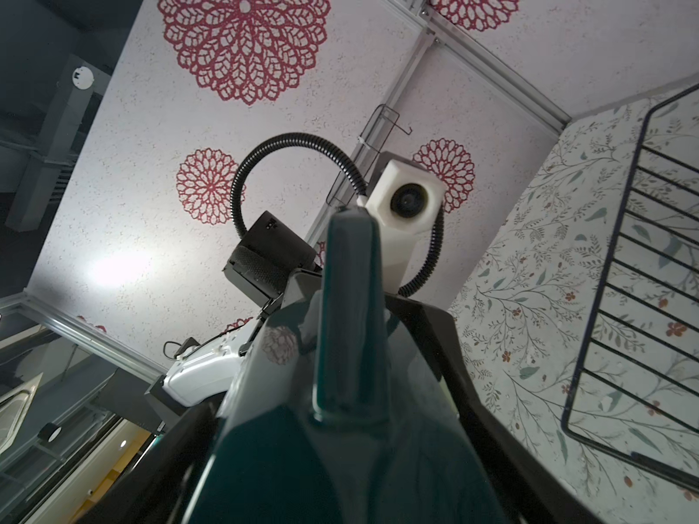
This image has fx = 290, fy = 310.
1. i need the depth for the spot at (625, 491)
Around 284 mm.
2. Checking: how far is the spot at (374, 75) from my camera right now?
Around 674 mm.
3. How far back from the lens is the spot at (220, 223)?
Around 713 mm.
